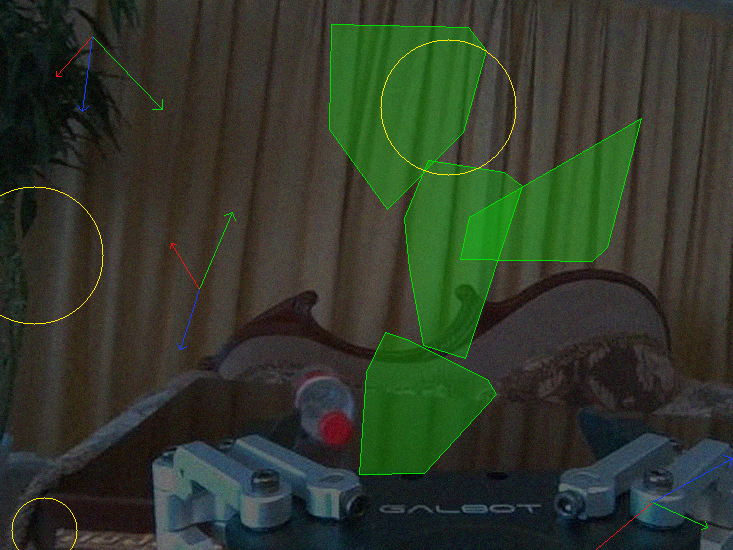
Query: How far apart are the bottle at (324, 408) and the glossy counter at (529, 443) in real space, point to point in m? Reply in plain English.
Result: Around 0.26 m.
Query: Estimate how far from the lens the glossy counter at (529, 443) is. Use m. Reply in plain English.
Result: 0.69 m or so.
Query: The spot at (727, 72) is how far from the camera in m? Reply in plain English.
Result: 2.71 m or so.
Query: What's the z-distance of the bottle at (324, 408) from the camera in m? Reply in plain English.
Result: About 0.62 m.
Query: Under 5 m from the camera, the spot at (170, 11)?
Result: Yes.
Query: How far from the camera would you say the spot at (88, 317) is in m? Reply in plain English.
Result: The spot at (88, 317) sits about 2.54 m away.
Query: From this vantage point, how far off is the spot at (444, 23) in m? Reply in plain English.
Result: Looks like 2.62 m.
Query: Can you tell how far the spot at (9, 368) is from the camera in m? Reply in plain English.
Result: Looks like 1.92 m.
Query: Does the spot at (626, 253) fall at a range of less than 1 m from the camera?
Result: No.
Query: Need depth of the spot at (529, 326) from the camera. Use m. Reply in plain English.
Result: That's 2.07 m.
